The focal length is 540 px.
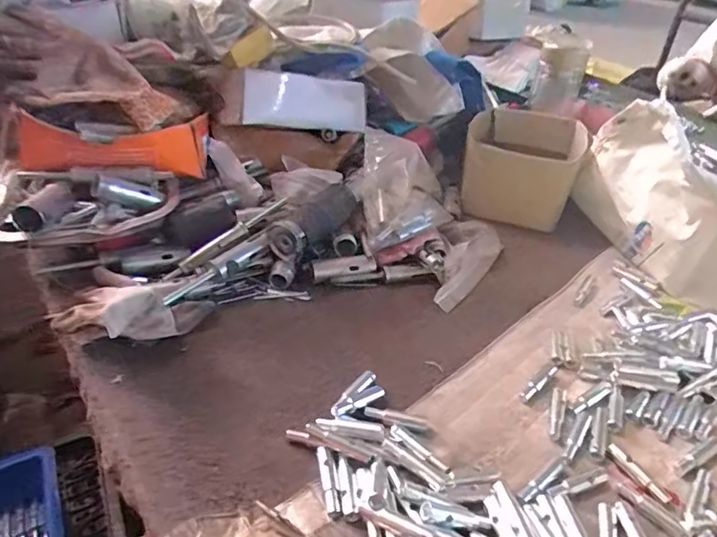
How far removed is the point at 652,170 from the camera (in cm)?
59.7

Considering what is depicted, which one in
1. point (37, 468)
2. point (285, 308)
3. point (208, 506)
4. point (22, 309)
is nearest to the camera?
point (208, 506)

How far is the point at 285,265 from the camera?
1.852 ft

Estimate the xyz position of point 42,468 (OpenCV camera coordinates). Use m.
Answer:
(-0.362, 0.229, 0.618)

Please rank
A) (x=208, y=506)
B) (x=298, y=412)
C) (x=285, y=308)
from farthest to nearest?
(x=285, y=308) → (x=298, y=412) → (x=208, y=506)

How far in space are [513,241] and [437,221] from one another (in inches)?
4.78

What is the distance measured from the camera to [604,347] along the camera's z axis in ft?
1.684

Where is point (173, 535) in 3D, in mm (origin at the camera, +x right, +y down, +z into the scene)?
(-117, 169, 340)

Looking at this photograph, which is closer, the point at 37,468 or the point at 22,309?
the point at 37,468

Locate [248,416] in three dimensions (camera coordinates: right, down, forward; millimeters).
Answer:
(-86, 116, 421)

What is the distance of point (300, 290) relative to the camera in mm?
557

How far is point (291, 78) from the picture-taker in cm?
66.1

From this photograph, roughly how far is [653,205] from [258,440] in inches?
18.74

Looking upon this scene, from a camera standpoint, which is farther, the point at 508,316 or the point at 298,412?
the point at 508,316

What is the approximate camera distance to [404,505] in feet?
1.181

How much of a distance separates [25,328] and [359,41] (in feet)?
3.266

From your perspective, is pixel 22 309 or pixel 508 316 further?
pixel 22 309

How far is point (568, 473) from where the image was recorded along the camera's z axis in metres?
0.400

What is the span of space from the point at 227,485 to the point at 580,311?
1.289ft

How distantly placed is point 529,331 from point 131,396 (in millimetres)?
370

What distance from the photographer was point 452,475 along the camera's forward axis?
38.7 centimetres

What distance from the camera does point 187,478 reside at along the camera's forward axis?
37.3 centimetres

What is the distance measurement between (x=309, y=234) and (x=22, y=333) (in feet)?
3.103
